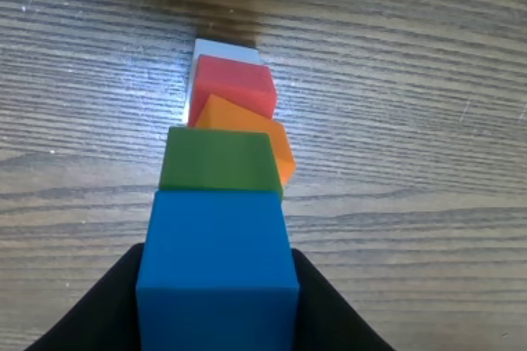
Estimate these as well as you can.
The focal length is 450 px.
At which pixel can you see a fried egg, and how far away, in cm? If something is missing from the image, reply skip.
skip
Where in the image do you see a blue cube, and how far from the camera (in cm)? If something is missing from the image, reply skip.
(215, 243), 7.9 cm
